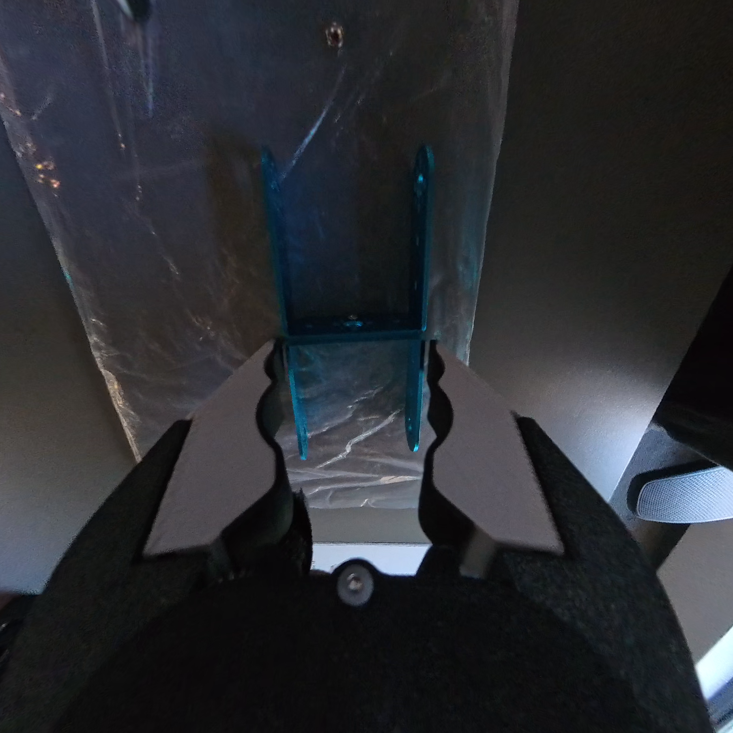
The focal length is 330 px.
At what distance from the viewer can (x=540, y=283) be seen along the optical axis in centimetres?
15.4

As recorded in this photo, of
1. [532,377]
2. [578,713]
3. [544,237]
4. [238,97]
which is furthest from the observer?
[532,377]

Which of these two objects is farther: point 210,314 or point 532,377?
point 532,377

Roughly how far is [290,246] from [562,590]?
136 mm

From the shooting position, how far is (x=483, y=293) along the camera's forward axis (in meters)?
0.153

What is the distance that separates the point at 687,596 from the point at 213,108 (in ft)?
6.840

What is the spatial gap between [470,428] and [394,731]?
6.2 centimetres

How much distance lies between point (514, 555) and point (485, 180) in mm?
133

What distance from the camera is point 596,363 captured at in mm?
174

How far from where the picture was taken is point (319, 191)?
0.130 m

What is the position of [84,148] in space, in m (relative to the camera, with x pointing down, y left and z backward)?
(-0.078, 0.101, -0.117)

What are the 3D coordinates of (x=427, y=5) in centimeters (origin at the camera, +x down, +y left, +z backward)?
(-11.8, -2.0, -11.0)

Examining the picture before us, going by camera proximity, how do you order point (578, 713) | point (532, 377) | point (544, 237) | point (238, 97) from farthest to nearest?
point (532, 377)
point (544, 237)
point (238, 97)
point (578, 713)

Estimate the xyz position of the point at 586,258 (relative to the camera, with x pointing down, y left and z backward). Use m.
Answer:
(-0.049, -0.099, -0.151)

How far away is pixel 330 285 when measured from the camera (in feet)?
0.476

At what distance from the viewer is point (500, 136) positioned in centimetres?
12.8

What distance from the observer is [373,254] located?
14.1 centimetres

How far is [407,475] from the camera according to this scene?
194mm

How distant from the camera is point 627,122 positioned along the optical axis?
130 mm

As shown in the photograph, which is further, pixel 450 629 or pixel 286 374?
pixel 286 374

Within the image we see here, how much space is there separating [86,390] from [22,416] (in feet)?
0.122

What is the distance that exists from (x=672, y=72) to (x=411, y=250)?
112 mm

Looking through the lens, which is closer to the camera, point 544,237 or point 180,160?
point 180,160
